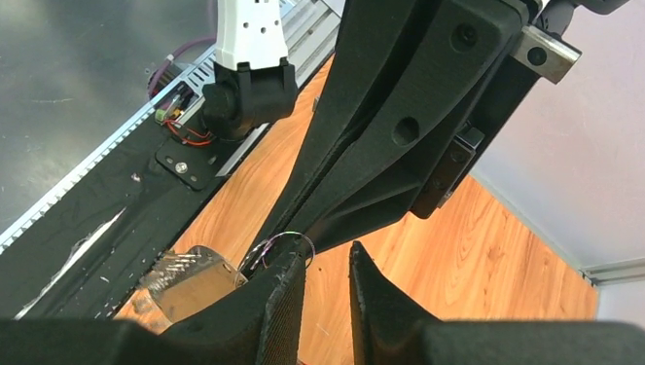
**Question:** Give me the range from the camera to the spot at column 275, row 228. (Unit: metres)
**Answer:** The camera is separated from the spot at column 275, row 228 by 0.151 m.

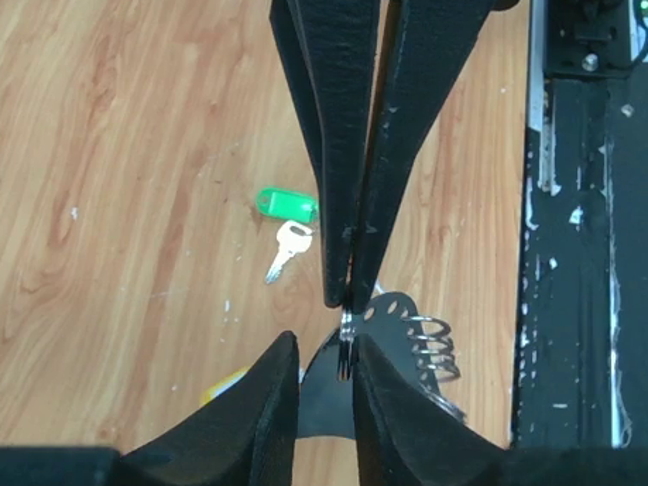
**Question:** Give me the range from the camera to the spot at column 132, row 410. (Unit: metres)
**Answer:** The camera is separated from the spot at column 132, row 410 by 0.429 m.

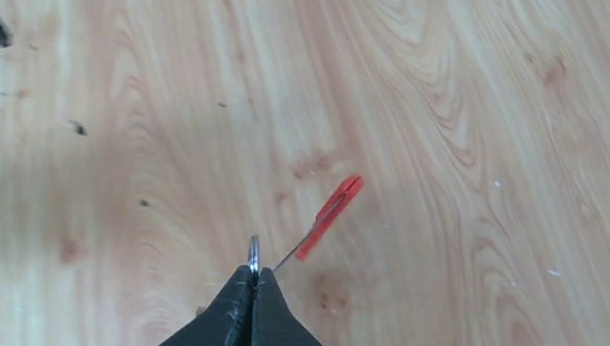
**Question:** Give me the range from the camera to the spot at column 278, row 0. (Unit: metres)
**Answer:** The camera is separated from the spot at column 278, row 0 by 0.429 m.

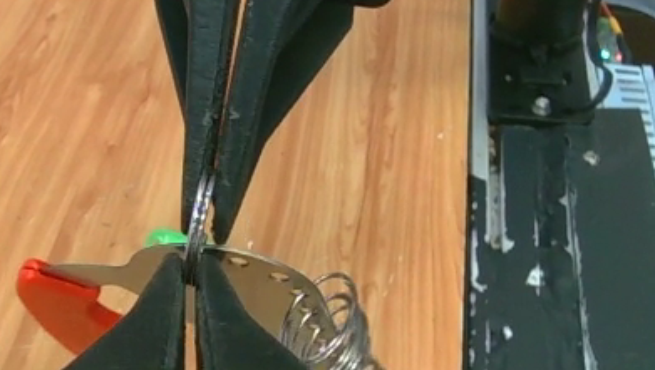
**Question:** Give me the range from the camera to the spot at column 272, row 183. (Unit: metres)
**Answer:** The camera is separated from the spot at column 272, row 183 by 0.518 m.

